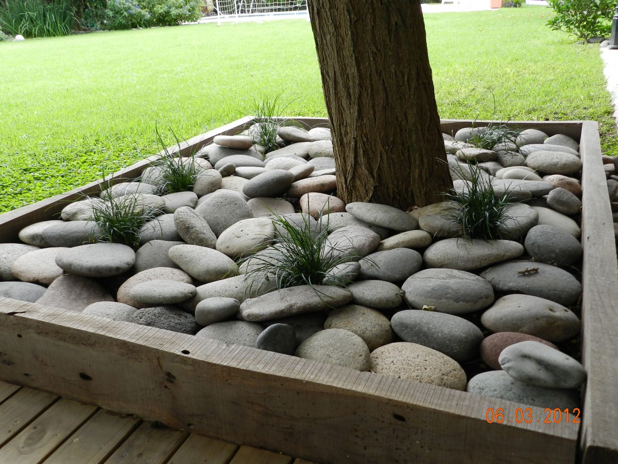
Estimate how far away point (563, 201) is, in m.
2.67
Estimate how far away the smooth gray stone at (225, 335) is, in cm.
191.3
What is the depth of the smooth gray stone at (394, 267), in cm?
219.3
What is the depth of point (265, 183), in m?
2.95
